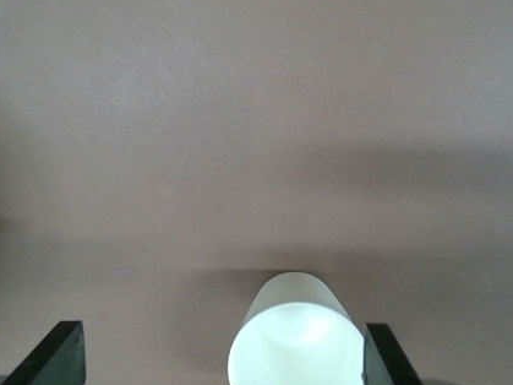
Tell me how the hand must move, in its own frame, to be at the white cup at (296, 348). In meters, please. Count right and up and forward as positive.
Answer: [0.040, -0.077, 0.161]
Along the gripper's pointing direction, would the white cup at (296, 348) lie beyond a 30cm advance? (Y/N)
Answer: N
